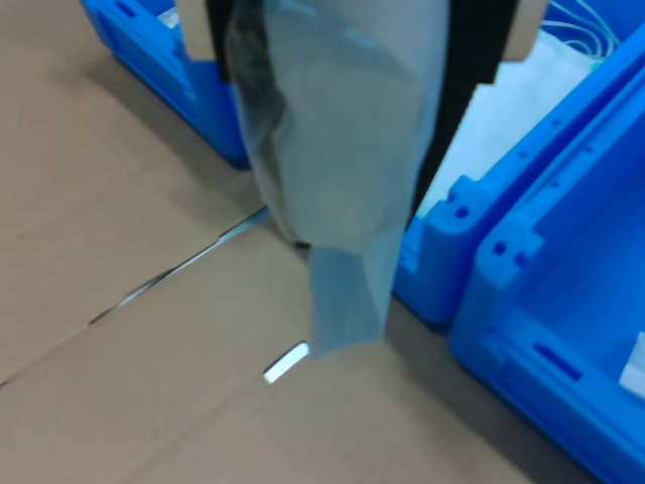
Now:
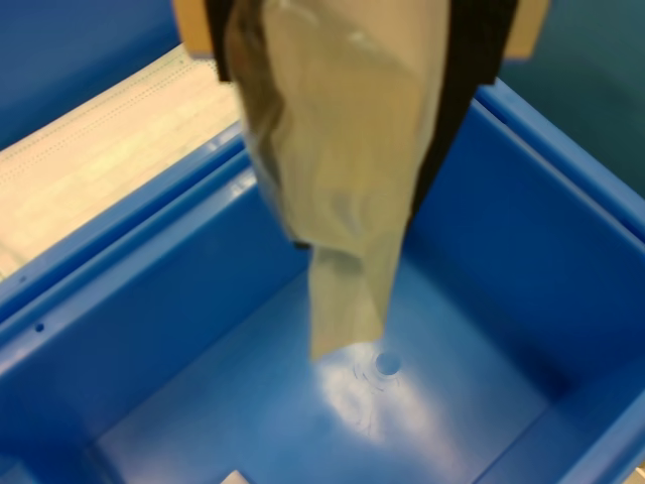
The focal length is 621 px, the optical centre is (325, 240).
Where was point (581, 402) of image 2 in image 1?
out of view
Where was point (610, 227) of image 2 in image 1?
out of view
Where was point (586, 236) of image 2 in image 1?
out of view
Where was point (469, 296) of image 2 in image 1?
out of view
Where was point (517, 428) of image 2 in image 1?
out of view
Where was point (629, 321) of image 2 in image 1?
out of view
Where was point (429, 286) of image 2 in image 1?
out of view
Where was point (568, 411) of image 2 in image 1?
out of view
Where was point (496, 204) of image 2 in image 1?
out of view
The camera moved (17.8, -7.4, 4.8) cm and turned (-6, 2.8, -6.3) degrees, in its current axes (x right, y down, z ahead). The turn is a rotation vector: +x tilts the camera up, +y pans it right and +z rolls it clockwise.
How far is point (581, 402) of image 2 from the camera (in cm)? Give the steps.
In image 1: out of view, so can't triangulate
Depth by eye ≈ 26.4 cm
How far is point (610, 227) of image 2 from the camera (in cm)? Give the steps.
In image 1: out of view, so can't triangulate
Depth by eye ≈ 20.8 cm
